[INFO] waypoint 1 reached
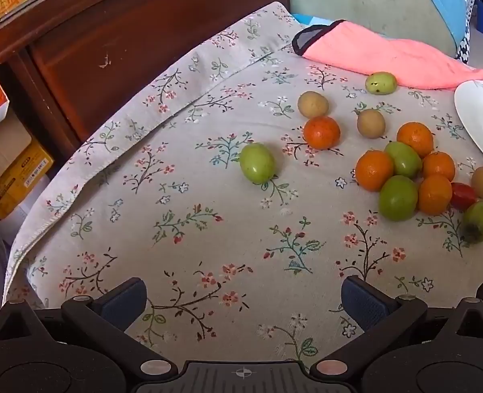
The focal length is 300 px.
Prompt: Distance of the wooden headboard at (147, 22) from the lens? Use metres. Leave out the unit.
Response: 0.28

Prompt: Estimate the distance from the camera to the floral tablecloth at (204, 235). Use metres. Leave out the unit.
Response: 0.22

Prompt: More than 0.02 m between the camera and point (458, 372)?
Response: yes

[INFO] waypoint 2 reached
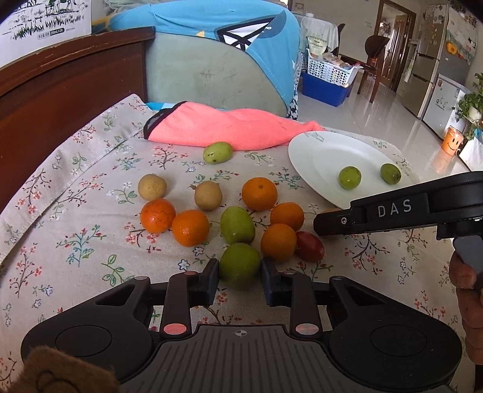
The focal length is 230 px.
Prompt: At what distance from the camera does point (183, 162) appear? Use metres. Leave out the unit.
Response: 0.27

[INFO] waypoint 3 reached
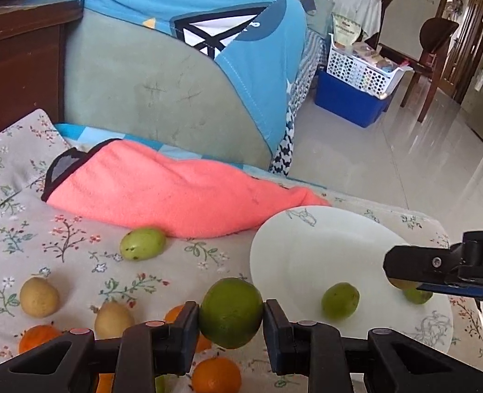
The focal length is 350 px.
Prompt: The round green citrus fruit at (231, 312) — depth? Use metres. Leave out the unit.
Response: 0.13

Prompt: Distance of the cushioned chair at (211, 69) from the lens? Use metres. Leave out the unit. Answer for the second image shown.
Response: 0.39

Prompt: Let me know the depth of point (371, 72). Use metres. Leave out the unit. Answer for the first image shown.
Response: 0.32

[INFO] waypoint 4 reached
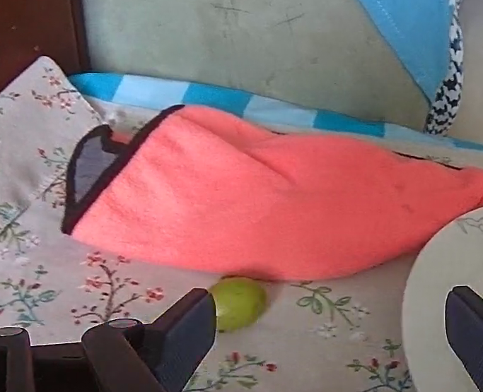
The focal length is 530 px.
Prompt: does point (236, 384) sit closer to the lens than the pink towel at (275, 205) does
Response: yes

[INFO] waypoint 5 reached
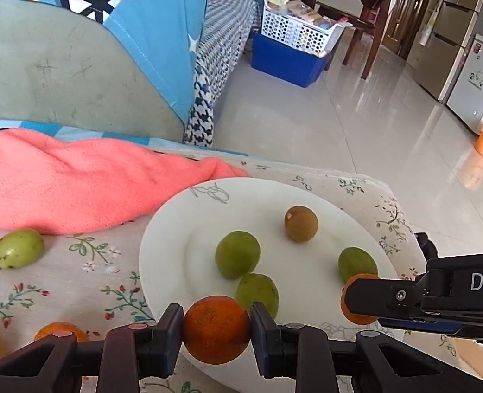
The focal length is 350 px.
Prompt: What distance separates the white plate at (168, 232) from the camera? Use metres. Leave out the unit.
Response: 0.25

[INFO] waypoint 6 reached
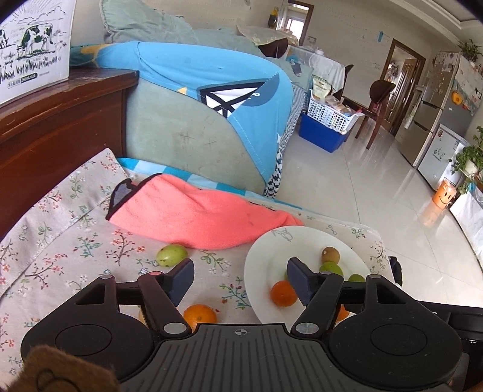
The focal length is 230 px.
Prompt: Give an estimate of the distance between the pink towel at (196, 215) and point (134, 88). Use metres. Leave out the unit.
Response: 0.30

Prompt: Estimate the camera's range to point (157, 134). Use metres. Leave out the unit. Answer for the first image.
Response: 0.31

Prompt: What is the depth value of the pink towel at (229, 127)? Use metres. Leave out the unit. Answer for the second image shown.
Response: 0.30

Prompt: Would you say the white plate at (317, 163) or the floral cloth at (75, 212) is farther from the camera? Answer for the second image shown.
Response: white plate

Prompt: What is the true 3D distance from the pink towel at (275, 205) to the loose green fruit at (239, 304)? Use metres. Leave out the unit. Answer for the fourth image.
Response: 0.07

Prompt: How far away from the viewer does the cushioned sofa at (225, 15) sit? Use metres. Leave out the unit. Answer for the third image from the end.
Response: 0.41

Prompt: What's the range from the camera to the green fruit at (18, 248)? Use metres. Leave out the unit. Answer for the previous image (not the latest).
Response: 0.19

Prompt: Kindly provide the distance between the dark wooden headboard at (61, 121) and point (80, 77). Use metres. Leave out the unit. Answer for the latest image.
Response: 0.11

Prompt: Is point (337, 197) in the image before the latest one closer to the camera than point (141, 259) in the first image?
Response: no

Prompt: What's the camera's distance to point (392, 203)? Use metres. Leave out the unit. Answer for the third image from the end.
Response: 0.31

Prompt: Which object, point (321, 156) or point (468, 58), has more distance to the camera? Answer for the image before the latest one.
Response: point (468, 58)

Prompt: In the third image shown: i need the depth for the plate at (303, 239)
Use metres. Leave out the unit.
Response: 0.33

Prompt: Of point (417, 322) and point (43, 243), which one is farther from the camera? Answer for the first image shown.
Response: point (43, 243)

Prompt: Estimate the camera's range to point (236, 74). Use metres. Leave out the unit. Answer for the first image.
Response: 0.36

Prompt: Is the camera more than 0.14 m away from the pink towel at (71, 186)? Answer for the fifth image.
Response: yes

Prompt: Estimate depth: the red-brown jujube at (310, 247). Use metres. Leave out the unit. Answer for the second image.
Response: 0.17

